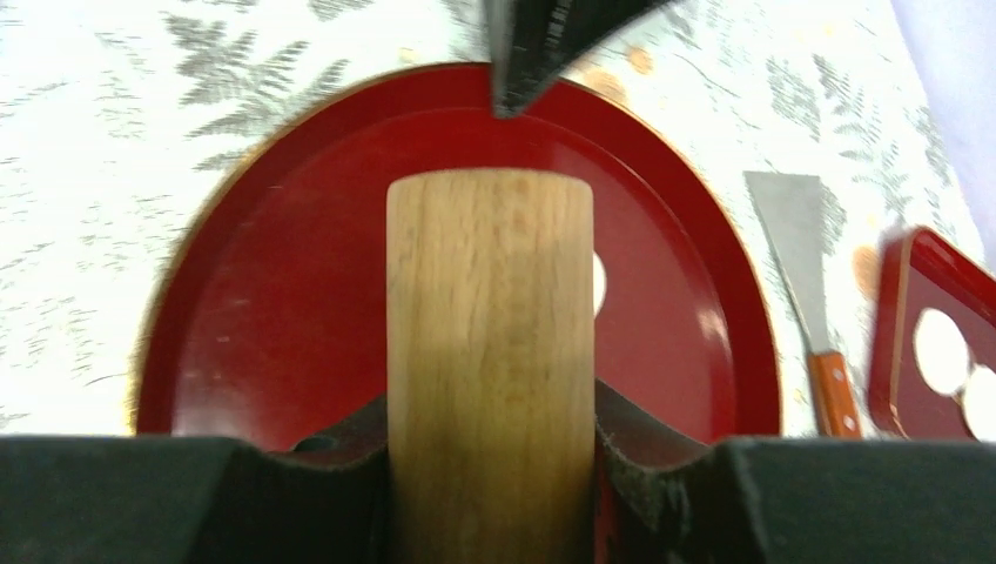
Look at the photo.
Right or left: which way would the dough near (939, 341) need to move to be horizontally centred in the frame? Answer: Left.
Of the red plate near (264, 364) and the smooth wooden rolling pin, which one is farther from the gripper's fingertips? Answer: The red plate.
Which way does the smooth wooden rolling pin need to move relative to the camera to reach the dough, farther or closer? Answer: Farther.
Direction in the image for moving the dough to the smooth wooden rolling pin? Answer up or down. Answer: Up.
